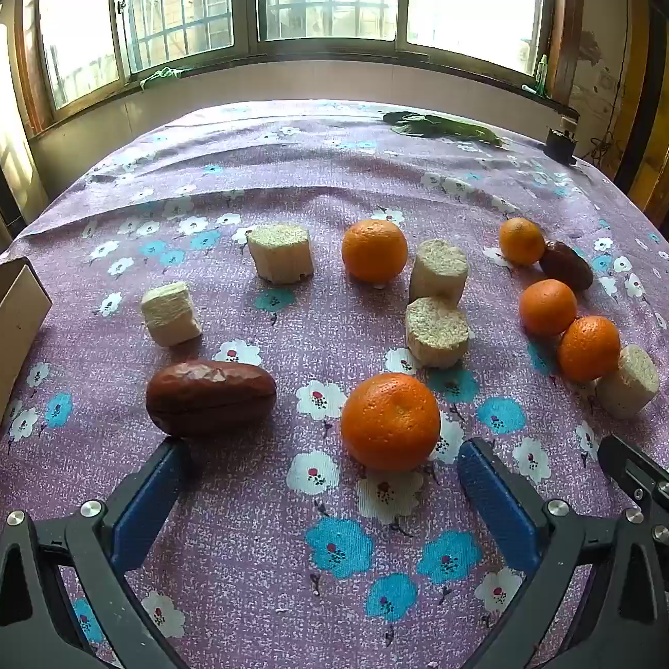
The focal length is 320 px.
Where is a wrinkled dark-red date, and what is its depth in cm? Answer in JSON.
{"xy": [211, 394], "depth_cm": 10.1}
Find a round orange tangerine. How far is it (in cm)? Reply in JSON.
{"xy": [389, 421], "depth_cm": 9.3}
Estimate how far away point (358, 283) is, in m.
0.163
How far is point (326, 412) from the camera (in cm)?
12.1
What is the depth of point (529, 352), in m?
0.138
